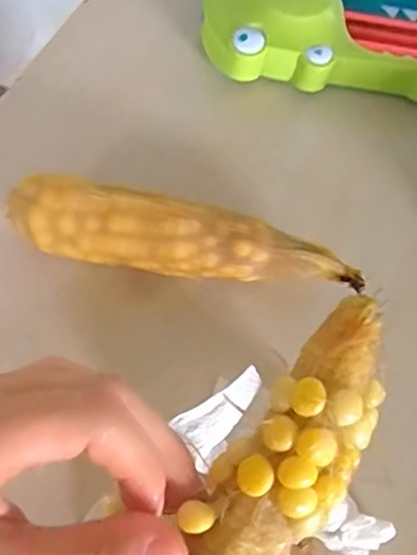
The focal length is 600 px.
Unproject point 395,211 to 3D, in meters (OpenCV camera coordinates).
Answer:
(0.117, -0.039, 0.410)

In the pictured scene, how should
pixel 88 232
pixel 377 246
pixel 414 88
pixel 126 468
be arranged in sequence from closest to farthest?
pixel 126 468
pixel 88 232
pixel 377 246
pixel 414 88

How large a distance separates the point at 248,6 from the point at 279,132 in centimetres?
8.1

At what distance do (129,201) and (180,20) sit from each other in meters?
0.193

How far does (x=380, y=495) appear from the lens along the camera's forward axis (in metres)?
0.327

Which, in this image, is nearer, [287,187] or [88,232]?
[88,232]

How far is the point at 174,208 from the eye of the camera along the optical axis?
1.107 feet

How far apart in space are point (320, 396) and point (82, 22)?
0.376 m

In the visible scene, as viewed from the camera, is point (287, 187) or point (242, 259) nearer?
point (242, 259)

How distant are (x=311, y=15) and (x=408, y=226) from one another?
0.149m

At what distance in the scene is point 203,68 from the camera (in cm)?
44.6

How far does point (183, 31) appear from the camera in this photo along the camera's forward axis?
46.0 cm

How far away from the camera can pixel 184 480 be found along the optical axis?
17.6 cm

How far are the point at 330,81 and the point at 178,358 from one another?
0.747 ft

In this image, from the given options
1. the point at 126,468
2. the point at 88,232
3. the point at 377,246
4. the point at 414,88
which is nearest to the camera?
the point at 126,468

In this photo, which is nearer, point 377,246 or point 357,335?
point 357,335

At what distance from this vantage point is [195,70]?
1.463 feet

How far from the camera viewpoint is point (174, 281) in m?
0.363

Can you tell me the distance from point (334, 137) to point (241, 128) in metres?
0.062

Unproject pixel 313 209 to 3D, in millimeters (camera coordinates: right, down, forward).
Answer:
(65, -40, 399)

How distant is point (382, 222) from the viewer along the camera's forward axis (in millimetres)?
404

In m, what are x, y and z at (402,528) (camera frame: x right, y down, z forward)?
(0.103, 0.134, 0.318)

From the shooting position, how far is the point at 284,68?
0.434m
